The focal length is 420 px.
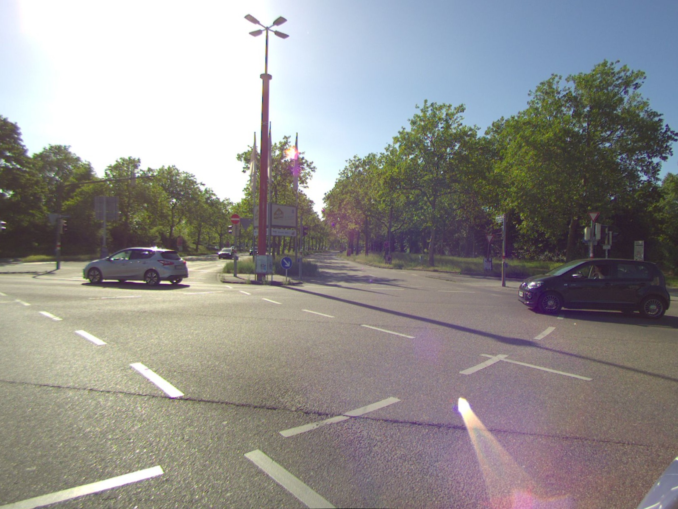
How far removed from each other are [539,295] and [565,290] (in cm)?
70

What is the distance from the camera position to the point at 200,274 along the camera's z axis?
2421cm

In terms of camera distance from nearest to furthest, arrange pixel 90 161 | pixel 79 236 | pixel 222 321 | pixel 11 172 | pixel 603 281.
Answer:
pixel 222 321
pixel 603 281
pixel 11 172
pixel 79 236
pixel 90 161

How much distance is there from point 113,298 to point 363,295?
24.6 ft

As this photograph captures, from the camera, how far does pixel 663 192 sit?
60.3m

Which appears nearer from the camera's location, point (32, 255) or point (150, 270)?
point (150, 270)

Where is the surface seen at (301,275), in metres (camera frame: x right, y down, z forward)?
(-2.07, 1.09, 23.29)

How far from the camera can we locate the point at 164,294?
1362 cm

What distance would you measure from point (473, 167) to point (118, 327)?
31.6m

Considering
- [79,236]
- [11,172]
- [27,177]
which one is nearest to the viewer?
[11,172]

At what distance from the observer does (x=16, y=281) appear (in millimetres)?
17297

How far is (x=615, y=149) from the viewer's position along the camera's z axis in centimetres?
3364

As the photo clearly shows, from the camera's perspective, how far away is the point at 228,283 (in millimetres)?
18800

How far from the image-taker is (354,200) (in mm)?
51888

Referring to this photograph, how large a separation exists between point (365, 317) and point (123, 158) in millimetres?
47624

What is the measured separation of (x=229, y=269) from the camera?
27544mm

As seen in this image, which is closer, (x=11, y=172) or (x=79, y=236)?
(x=11, y=172)

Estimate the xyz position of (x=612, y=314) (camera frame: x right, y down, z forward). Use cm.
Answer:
(696, 145, 1050)

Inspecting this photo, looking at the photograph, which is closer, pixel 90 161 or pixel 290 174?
pixel 290 174

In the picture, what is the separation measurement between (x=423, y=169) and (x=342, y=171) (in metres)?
33.8

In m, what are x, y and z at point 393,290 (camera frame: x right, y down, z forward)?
(2.10, 1.33, 16.15)

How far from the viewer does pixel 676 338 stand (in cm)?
738

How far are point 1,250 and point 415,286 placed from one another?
1745 inches
